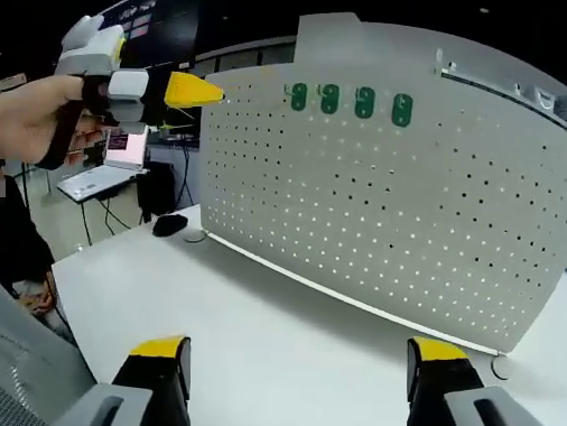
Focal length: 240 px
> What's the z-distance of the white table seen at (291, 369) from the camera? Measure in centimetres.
25.1
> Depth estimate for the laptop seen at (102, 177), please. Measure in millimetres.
610
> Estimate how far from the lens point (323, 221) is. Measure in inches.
14.5
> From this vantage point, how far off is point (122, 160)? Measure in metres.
0.693
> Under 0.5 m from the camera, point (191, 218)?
nope
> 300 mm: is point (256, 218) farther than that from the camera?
yep
